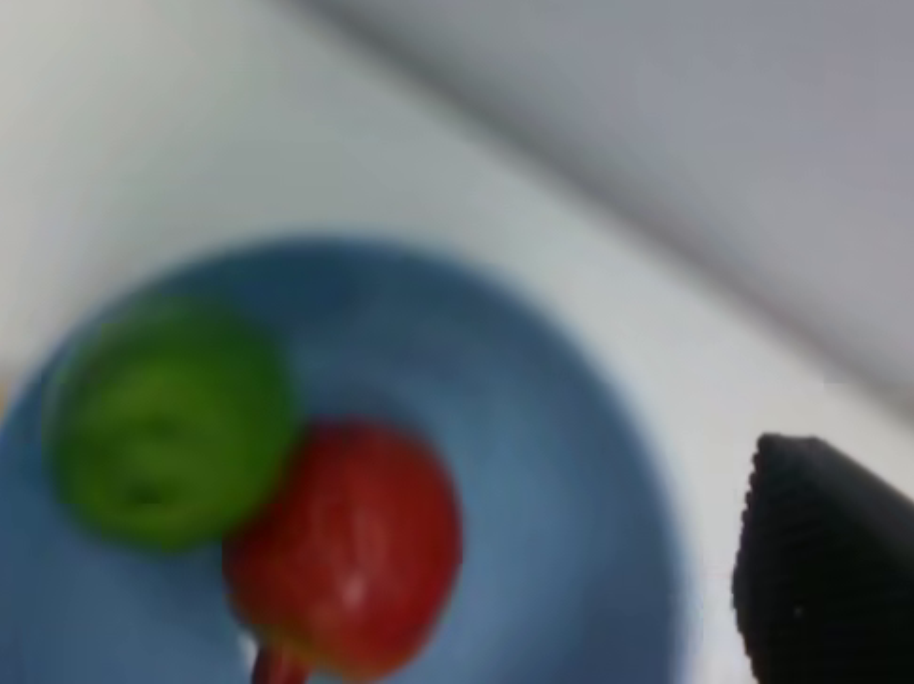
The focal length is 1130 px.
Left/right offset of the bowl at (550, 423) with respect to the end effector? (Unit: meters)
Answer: Relative to the jaws, the side-to-side position of the bowl at (550, 423) is 0.061 meters right.
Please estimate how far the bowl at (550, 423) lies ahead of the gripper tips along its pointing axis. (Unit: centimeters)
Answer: The approach-axis offset between the TCP and the bowl at (550, 423) is 20.0 centimeters.
